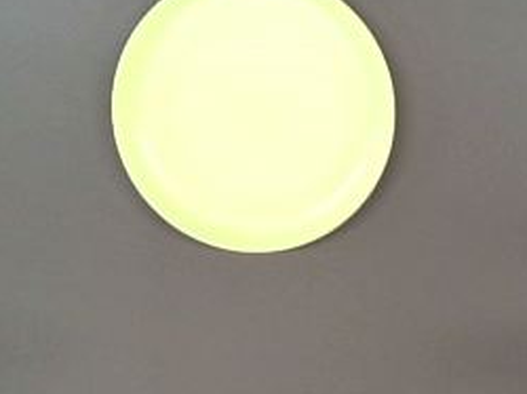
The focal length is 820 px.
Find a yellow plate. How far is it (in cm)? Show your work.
Location: (251, 110)
Endpoints: (112, 110), (395, 110)
Size in the image = 395 - 112 = 283 px
True size ~ 18.5 cm
Depth = focal length * true size / size in the image = 820 * 18.5 / 283 = 53.6 cm
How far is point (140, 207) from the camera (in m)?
0.564
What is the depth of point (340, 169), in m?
0.553
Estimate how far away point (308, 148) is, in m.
0.550
